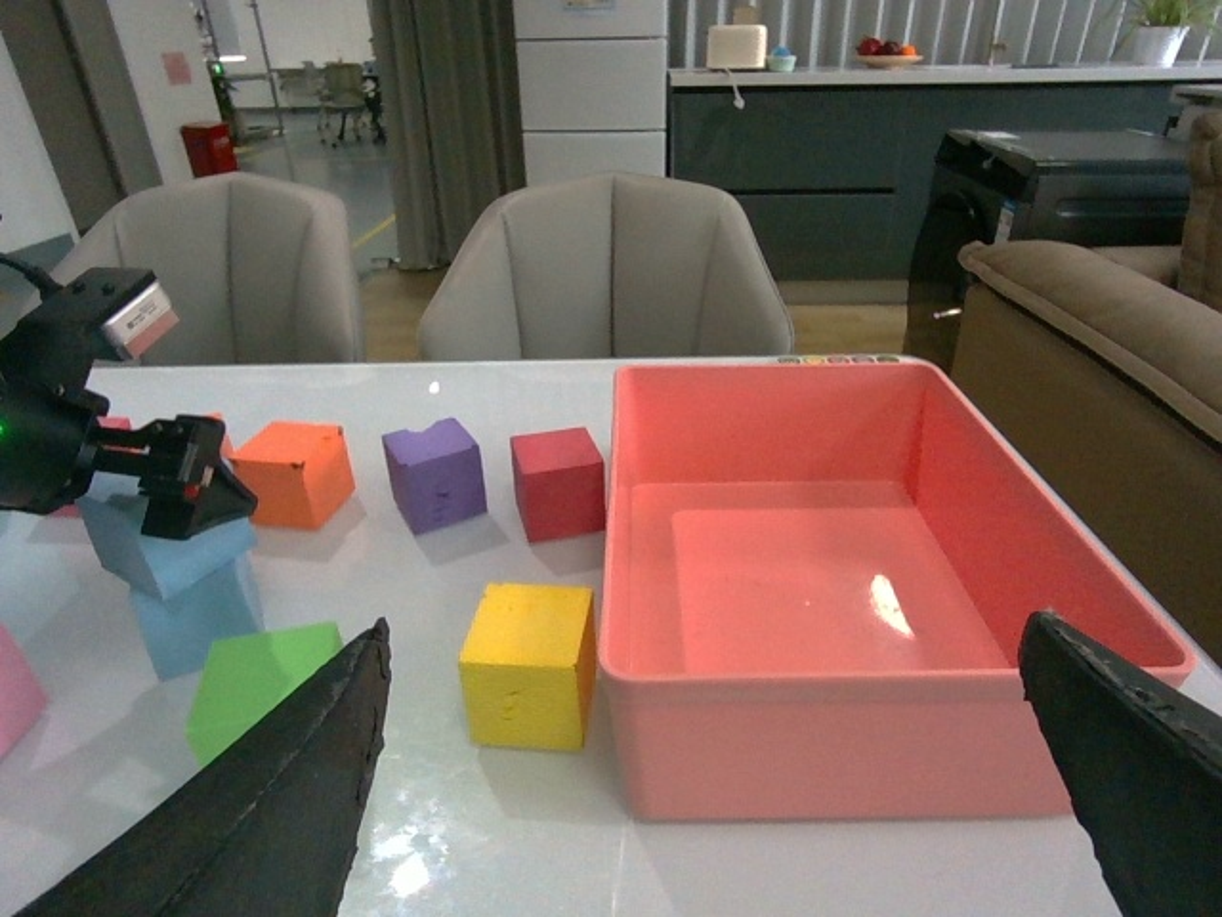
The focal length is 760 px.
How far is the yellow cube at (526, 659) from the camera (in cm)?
39.9
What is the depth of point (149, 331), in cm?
37.6
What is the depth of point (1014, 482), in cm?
44.9
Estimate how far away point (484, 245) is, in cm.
101.1
